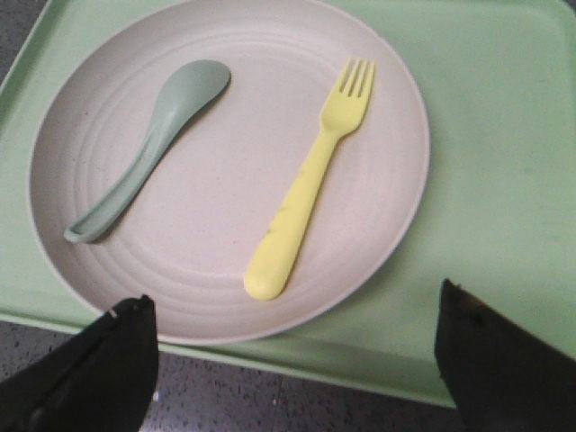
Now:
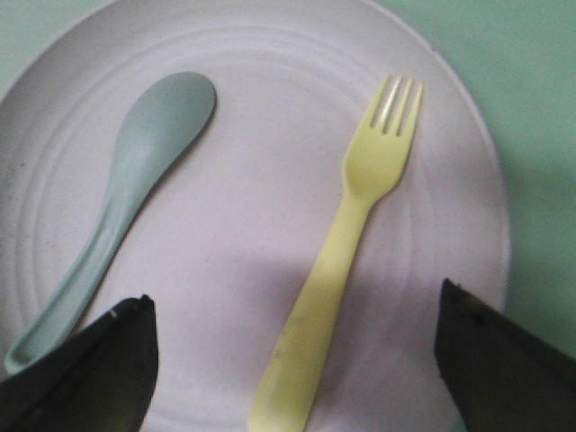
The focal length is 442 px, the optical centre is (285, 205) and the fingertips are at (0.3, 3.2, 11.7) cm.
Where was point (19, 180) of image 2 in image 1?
[83, 123]
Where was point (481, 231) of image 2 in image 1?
[413, 157]
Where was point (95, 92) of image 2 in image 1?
[143, 70]
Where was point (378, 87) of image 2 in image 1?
[344, 67]
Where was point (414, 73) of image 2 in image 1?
[369, 55]
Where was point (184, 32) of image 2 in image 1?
[210, 34]
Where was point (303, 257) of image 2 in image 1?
[289, 175]
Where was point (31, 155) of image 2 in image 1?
[93, 108]
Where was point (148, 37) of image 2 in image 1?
[183, 37]
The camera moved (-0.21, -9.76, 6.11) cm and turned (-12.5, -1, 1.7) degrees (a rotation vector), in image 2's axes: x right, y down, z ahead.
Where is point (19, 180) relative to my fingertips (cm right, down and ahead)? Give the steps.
In image 1: (83, 123)
Lens distortion: small
With the camera's turn undone = (83, 123) rotated by (12.5, 1, -1.7) degrees = (75, 25)
Disparity in y = 25 - 180 = -155 px
Pixels from centre = 25 - 205 = -180 px
Depth = (focal length * move down - pixels from centre * move ahead) / disparity = (442 * (-9.76) - (-180) * 6.11) / (-155) = (-4313.92 - (-1099.8)) / (-155) = -3214.12 / (-155) = 20.7 cm
Right of the camera ~ -12.3 cm
Down from the camera ~ -1.2 cm
Offset = (right, down, depth) - fingertips = (-12.3, -1.2, 20.7) - (0.3, 3.2, 11.7) = (-12.6, -4.4, 9.0) cm
Would closing now pinch that exact spot? no
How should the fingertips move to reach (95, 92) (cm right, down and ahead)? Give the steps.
In image 1: (143, 70)
Lens distortion: small
With the camera's turn undone = (143, 70) rotated by (12.5, 1, -1.7) degrees = (132, -39)
Disparity in y = -39 - 92 = -131 px
Pixels from centre = -39 - 205 = -244 px
Depth = (focal length * move down - pixels from centre * move ahead) / disparity = (442 * (-9.76) - (-244) * 6.11) / (-131) = (-4313.92 - (-1490.84)) / (-131) = -2823.08 / (-131) = 21.6 cm
Right of the camera = (x - centre x) * depth / focal length = (95 - 285) * 21.6 / 442 = -9.3 cm
Down from the camera = (y - centre y) * depth / focal length = (92 - 205) * 21.6 / 442 = -5.5 cm
Offset = (right, down, depth) - fingertips = (-9.3, -5.5, 21.6) - (0.3, 3.2, 11.7) = (-9.6, -8.7, 9.9) cm
Would closing now pinch that exact spot? no
